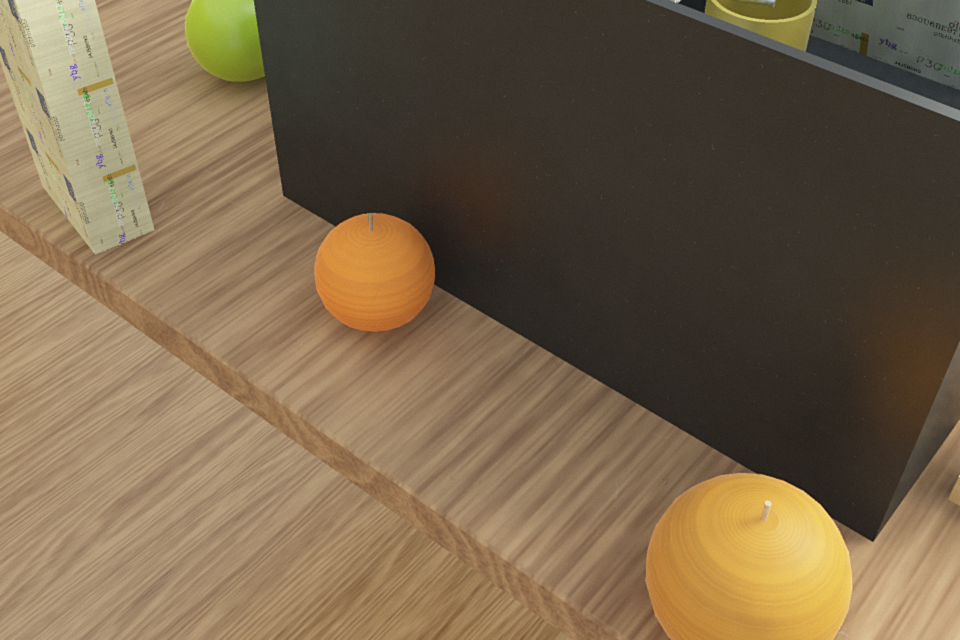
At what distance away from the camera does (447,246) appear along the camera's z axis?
61.4 centimetres

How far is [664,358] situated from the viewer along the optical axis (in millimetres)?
544

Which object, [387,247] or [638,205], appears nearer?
[638,205]

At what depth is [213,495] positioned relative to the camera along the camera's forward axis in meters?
1.366

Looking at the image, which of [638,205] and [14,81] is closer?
[638,205]

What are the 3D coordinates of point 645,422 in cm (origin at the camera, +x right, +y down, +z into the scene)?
(8.4, 5.2, 56.9)

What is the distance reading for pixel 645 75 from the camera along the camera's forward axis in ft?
1.495

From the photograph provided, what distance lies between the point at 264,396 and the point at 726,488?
255 mm

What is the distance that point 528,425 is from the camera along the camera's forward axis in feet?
1.862

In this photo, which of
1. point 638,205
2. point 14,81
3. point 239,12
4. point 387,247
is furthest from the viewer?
point 239,12

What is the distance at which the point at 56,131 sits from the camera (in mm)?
599

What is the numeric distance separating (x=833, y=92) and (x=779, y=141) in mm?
33

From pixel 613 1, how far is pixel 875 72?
0.426 metres

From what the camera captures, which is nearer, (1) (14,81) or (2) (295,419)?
(2) (295,419)

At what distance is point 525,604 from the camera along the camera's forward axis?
524mm

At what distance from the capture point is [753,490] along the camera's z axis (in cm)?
44.7

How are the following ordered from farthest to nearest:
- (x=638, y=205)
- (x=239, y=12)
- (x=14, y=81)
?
1. (x=239, y=12)
2. (x=14, y=81)
3. (x=638, y=205)

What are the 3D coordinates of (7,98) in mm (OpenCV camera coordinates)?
(-329, -154, 779)

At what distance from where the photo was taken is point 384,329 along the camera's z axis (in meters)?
0.598

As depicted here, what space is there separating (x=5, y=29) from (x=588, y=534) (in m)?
0.402

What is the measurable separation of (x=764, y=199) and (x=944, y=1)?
377mm

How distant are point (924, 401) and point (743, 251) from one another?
0.094m

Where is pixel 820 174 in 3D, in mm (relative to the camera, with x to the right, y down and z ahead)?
(130, -55, 426)
